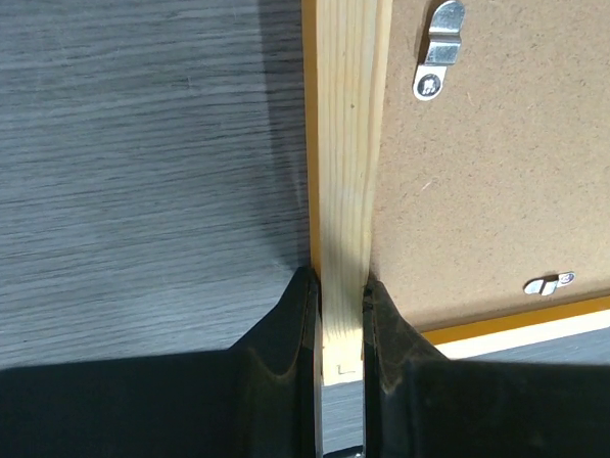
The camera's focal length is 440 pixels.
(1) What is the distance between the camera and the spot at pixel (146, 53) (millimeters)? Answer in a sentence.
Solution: Looking through the camera, the spot at pixel (146, 53) is about 99 mm away.
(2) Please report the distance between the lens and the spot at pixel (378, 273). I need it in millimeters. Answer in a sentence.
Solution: The depth of the spot at pixel (378, 273) is 156 mm.
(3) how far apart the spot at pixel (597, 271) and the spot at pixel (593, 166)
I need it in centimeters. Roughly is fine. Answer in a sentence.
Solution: The straight-line distance between the spot at pixel (597, 271) and the spot at pixel (593, 166) is 6 cm.
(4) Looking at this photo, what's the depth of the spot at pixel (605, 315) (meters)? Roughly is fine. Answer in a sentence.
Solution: Measured from the camera, the spot at pixel (605, 315) is 0.19 m away.
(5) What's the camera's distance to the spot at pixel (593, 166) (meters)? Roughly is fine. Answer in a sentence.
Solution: Along the camera's viewing axis, the spot at pixel (593, 166) is 0.14 m out.
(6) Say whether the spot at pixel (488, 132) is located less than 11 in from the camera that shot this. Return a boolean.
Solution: True
